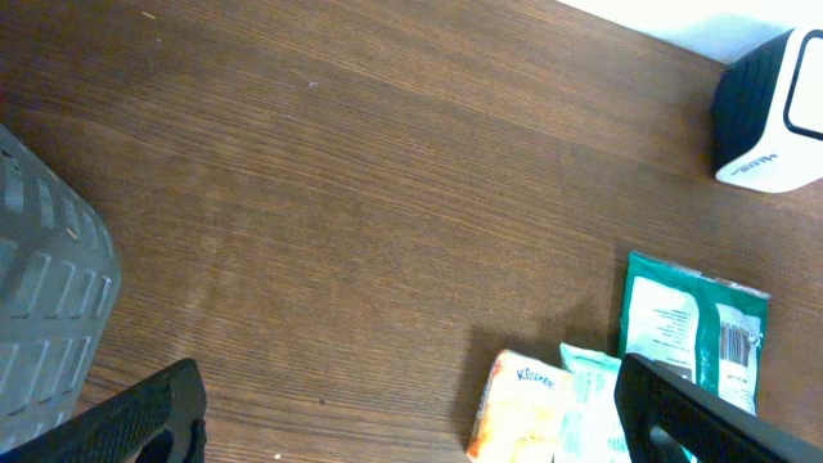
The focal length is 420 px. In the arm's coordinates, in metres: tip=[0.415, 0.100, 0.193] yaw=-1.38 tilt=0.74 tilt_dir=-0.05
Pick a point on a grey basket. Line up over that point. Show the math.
Grey basket: pixel (58, 257)
Where the gripper would land: (347, 355)
Offset right in the picture ≈ -0.134 m
Offset up in the picture ≈ 0.042 m
Picture right, in the arm's axes = (cos(yaw), sin(yaw)) = (cos(-1.38), sin(-1.38)) = (0.190, -0.982)
Picture up, in the arm's axes = (-sin(yaw), cos(yaw)) = (0.982, 0.190)
Move = offset right × picture right + offset up × picture up = -0.134 × (0.190, -0.982) + 0.042 × (0.982, 0.190) = (0.016, 0.140) m
Target = tip + move = (0.415, 0.100) + (0.016, 0.140) = (0.431, 0.240) m
Distance to move = √(0.016² + 0.140²) = 0.141 m
Lined up to begin with (within 0.02 m)? 0.141 ≥ 0.02, so no
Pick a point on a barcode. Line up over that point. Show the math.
Barcode: pixel (736, 345)
Where the gripper would land: (347, 355)
Offset right in the picture ≈ 0.318 m
Offset up in the picture ≈ 0.009 m
Picture right, in the arm's axes = (cos(yaw), sin(yaw)) = (cos(-1.38), sin(-1.38)) = (0.190, -0.982)
Picture up, in the arm's axes = (-sin(yaw), cos(yaw)) = (0.982, 0.190)
Move = offset right × picture right + offset up × picture up = 0.318 × (0.190, -0.982) + 0.009 × (0.982, 0.190) = (0.069, -0.311) m
Target = tip + move = (0.415, 0.100) + (0.069, -0.311) = (0.484, -0.211) m
Distance to move = √(0.069² + (-0.311)²) = 0.319 m
Lined up to begin with (within 0.02 m)? 0.319 ≥ 0.02, so no
